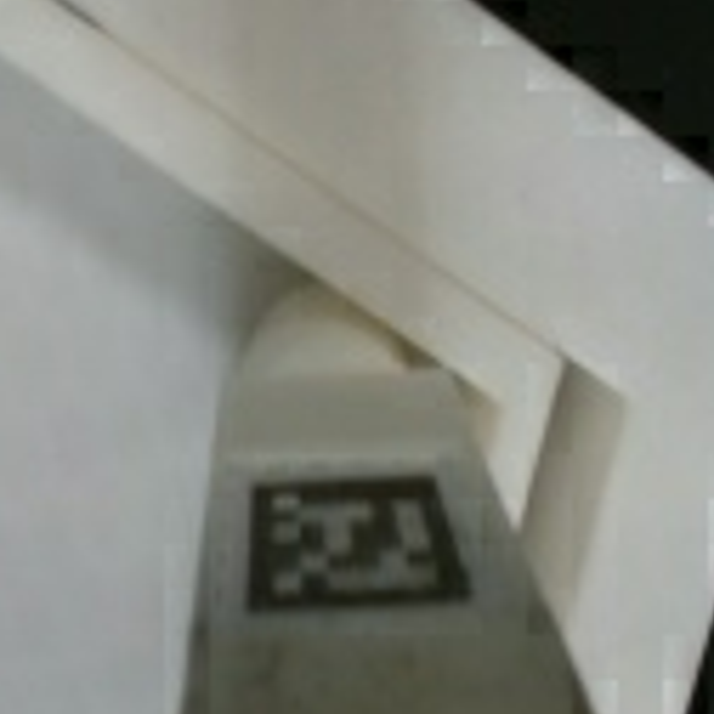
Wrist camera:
How far is the spot at pixel (405,99) from me, looking through this camera, in cm? Tell me briefly.
Answer:
Looks like 12.1 cm.
The spot at pixel (70,229) — depth, in cm? Answer in a sentence.
Answer:
I'd estimate 14.5 cm.
What is the Euclidean distance between the spot at pixel (48,552) and the spot at pixel (70,229), in cm? Tell me briefly.
Answer:
About 3.2 cm apart.
